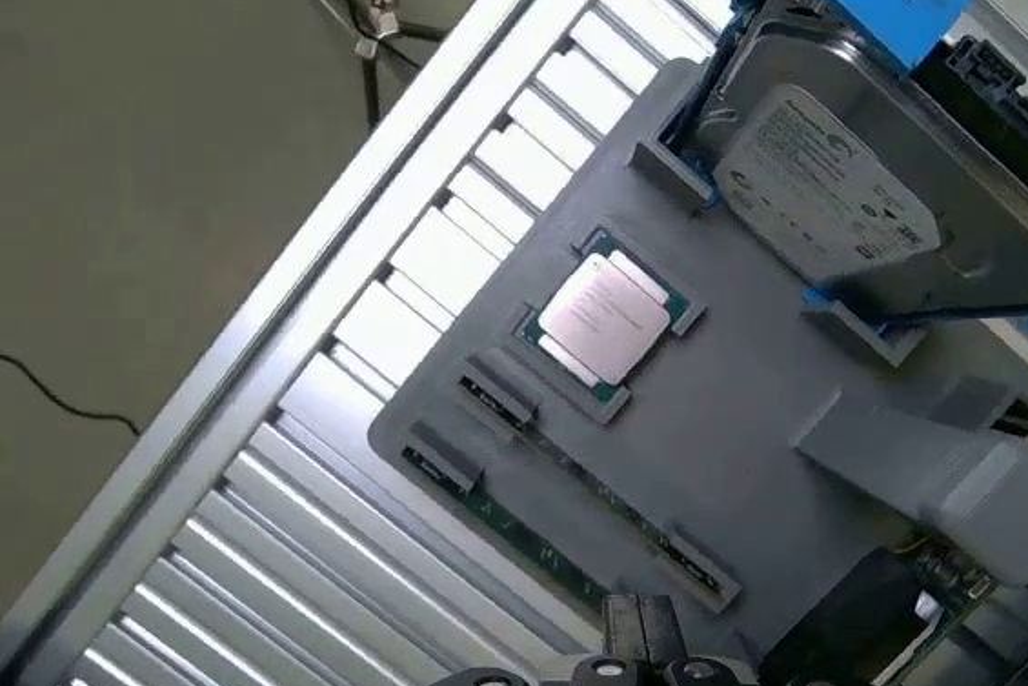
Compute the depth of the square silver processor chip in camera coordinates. 284 mm.
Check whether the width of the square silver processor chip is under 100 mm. Yes.
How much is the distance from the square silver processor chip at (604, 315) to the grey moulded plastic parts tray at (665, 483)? 77 mm.
